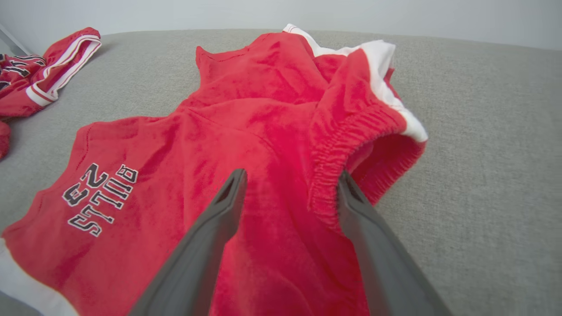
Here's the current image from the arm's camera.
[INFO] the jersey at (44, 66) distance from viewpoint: 29.6 centimetres
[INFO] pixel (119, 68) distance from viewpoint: 28.1 centimetres
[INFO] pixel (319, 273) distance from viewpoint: 11.3 centimetres
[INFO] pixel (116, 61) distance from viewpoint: 29.4 centimetres
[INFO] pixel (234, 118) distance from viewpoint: 16.9 centimetres
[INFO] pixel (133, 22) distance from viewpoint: 53.4 centimetres
